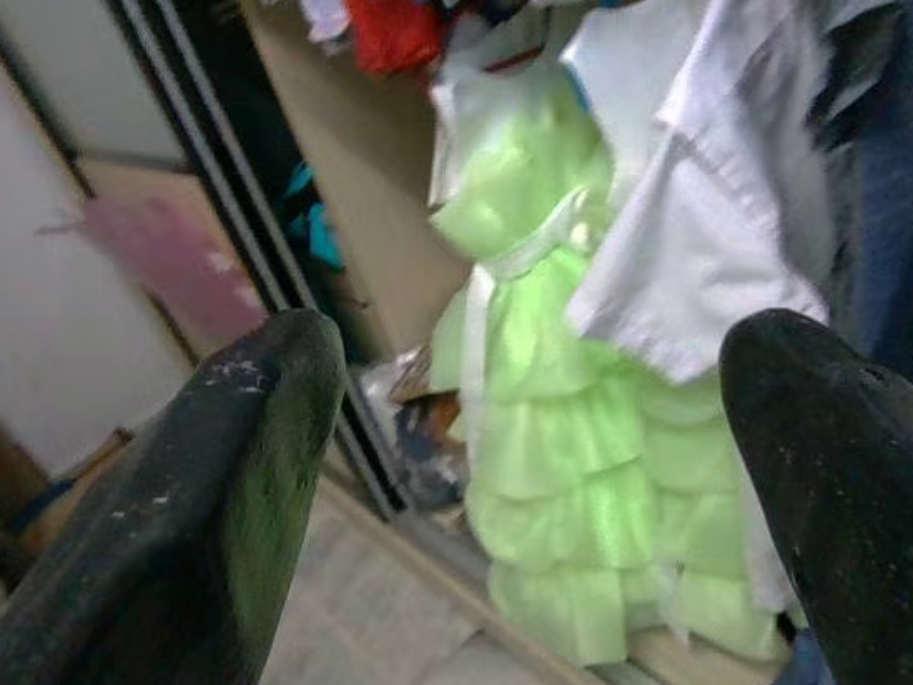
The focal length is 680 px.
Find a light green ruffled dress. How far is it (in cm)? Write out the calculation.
Position in the image: (606, 502)
Edges: (496, 77), (639, 627)
Apparent span = √((639 - 496)² + (627 - 77)²) = 568 px
Physical span ≈ 50.7 cm
Distance from the camera = focal length × physical span / apparent span = 680 × 50.7 / 568 = 60.7 cm
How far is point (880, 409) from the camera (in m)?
0.07
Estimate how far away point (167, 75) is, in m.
0.68
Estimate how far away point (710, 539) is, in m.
0.51
